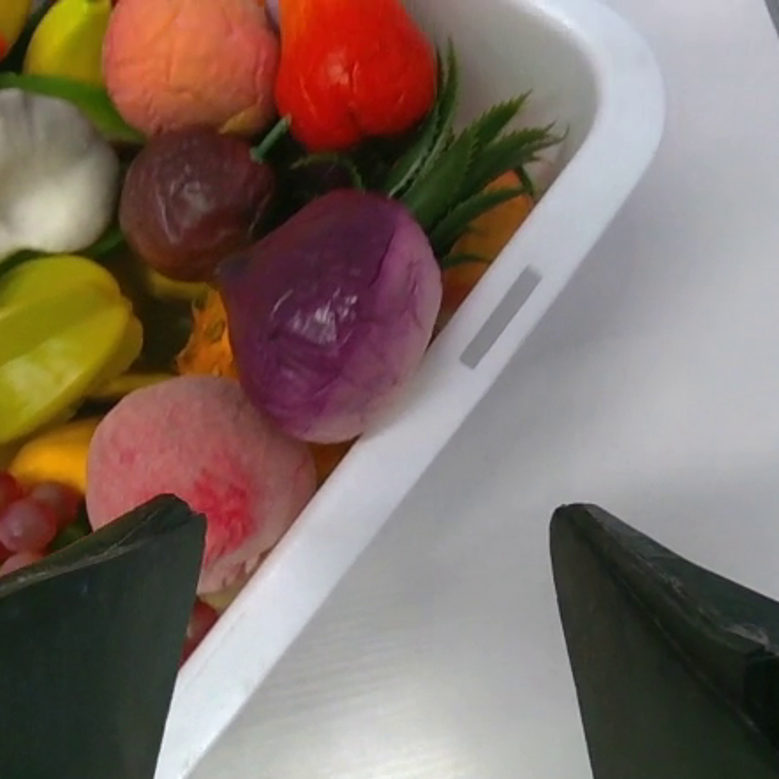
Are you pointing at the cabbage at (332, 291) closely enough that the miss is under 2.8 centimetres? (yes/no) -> Yes
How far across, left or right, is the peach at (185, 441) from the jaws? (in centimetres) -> Left 5.5 centimetres
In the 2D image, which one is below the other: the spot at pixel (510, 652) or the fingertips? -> The spot at pixel (510, 652)
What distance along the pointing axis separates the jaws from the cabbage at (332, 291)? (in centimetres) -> ~7.3 centimetres
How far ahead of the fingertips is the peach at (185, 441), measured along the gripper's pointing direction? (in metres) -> ~0.054 metres
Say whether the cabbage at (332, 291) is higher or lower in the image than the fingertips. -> Higher
